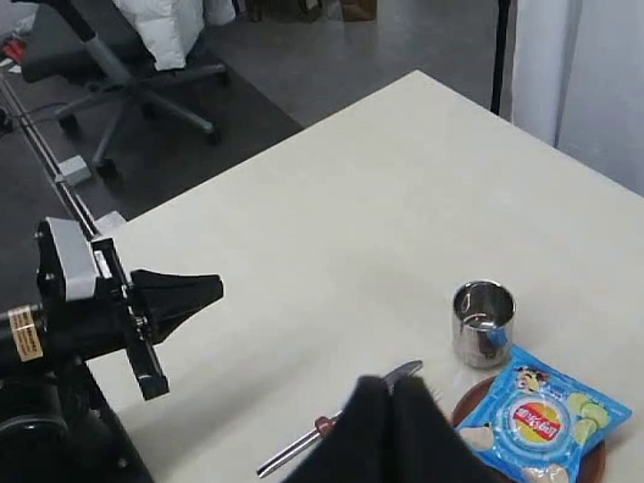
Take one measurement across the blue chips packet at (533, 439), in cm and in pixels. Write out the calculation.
True size ≈ 11.8 cm
Edges: (512, 478), (569, 375)
Size in the image = √((569 − 512)² + (478 − 375)²) = 118 px
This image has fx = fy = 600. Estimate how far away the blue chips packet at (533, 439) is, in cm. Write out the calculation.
Distance from the camera = focal length × true size ÷ size in the image = 600 × 11.8 ÷ 118 = 60.0 cm
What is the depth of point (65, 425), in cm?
54.4
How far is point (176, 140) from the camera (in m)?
2.21
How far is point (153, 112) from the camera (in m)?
2.34
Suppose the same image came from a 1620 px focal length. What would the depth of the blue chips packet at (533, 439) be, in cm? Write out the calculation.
Distance from the camera = focal length × true size ÷ size in the image = 1620 × 11.8 ÷ 118 = 162.0 cm
